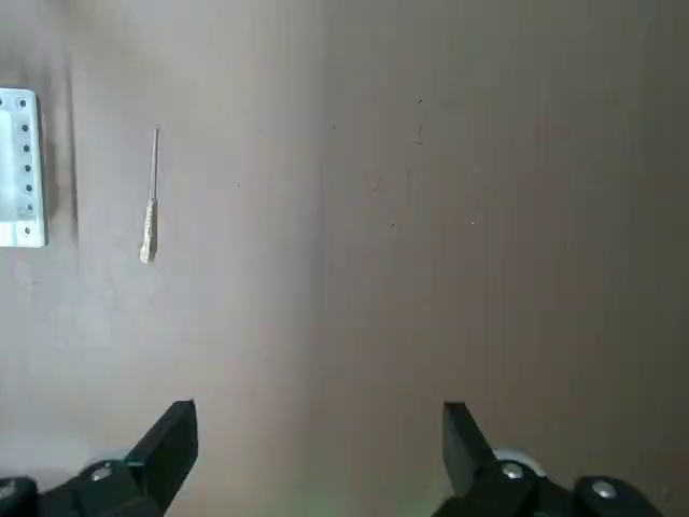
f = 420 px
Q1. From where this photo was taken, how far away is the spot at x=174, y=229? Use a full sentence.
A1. The spot at x=174, y=229 is at a depth of 60.1 centimeters.

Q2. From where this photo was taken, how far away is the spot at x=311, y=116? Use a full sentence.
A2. The spot at x=311, y=116 is at a depth of 56.8 centimeters.

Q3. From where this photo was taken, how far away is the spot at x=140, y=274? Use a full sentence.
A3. The spot at x=140, y=274 is at a depth of 61.3 centimeters.

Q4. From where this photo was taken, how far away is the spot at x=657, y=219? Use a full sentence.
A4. The spot at x=657, y=219 is at a depth of 56.7 centimeters.

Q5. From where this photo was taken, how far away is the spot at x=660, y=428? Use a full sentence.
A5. The spot at x=660, y=428 is at a depth of 61.2 centimeters.

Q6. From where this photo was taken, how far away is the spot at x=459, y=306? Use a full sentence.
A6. The spot at x=459, y=306 is at a depth of 59.8 centimeters.

